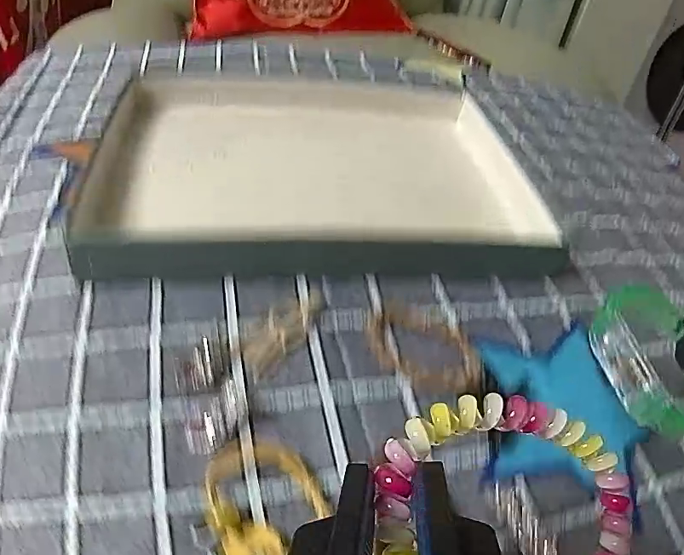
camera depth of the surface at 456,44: 91.7 centimeters.
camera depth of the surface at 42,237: 29.0 centimeters.
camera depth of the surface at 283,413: 23.0 centimeters.
